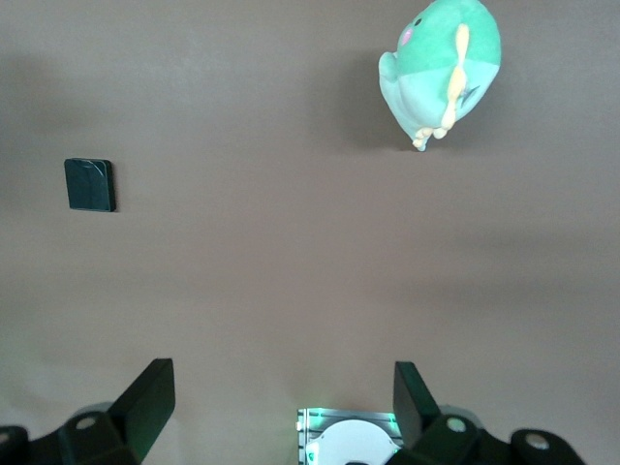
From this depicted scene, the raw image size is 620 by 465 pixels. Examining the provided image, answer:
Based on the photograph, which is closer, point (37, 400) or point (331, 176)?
point (331, 176)

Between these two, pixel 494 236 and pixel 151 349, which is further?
pixel 151 349

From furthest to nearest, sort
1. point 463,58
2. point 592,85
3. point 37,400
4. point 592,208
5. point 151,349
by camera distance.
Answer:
point 37,400 > point 151,349 > point 592,208 > point 592,85 > point 463,58

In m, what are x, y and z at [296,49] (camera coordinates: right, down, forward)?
(-0.022, -0.263, 0.533)

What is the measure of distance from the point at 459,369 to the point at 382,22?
56.4 cm

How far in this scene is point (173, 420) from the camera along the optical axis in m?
0.733

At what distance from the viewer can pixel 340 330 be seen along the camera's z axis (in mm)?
646

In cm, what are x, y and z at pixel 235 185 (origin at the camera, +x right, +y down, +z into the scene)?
(-12.1, -7.7, 59.5)

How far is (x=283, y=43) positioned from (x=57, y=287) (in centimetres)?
58.0

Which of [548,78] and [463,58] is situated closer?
[463,58]

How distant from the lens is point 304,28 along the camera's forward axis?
1.723 ft

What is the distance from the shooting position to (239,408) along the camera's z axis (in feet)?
2.328

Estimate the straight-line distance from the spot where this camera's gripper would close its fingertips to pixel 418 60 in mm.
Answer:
334

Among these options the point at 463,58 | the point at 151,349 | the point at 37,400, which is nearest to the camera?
the point at 463,58

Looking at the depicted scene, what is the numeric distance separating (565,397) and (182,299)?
0.684 meters

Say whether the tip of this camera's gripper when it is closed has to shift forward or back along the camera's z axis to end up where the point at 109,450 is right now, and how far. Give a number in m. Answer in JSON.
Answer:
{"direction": "back", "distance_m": 0.067}

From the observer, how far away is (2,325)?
711 millimetres

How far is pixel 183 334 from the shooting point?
0.678m

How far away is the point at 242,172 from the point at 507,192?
403 millimetres

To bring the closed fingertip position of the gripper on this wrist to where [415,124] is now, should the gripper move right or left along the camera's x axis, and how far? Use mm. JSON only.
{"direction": "right", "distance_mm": 141}

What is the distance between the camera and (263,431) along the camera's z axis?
719mm

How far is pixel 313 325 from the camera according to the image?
2.124 feet

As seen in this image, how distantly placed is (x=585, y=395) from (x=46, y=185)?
0.981m

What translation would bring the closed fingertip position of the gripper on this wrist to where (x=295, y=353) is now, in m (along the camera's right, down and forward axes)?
(-0.019, 0.152, 0.502)

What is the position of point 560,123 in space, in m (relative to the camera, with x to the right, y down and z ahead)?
(0.351, -0.157, 0.526)

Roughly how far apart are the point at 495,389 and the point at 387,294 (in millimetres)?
261

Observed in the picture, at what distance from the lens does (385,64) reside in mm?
441
